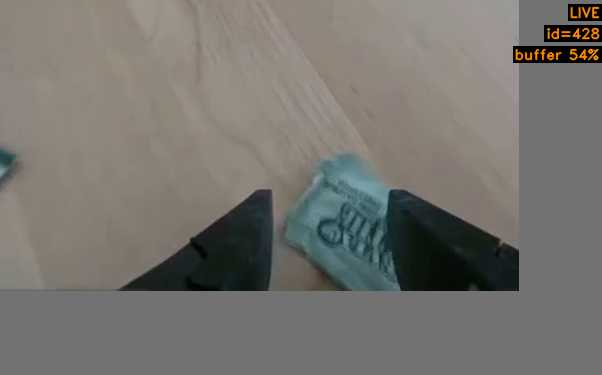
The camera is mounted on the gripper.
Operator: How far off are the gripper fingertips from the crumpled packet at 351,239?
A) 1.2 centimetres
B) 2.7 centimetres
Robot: A)
